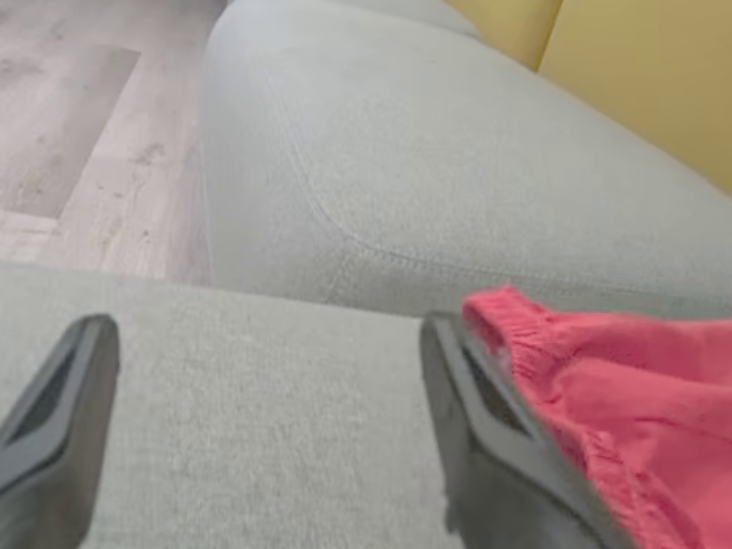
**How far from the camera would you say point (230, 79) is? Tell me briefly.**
Around 107.7 centimetres.

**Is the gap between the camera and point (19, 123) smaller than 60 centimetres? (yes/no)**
no

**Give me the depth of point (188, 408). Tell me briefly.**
27.4 centimetres from the camera.

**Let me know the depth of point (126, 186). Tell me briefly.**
The camera is 133.2 centimetres from point (126, 186).

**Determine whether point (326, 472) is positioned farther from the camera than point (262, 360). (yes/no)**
no

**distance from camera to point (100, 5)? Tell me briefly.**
The camera is 261.6 centimetres from point (100, 5).

